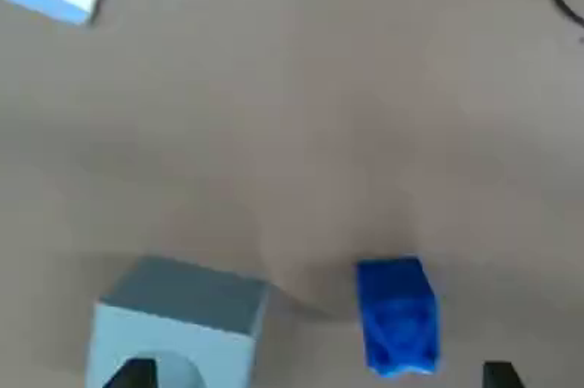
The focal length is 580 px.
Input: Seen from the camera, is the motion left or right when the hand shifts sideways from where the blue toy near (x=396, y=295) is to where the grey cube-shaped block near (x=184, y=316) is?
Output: Left.
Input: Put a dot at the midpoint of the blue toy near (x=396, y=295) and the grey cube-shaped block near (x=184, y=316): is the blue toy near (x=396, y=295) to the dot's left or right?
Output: Right.
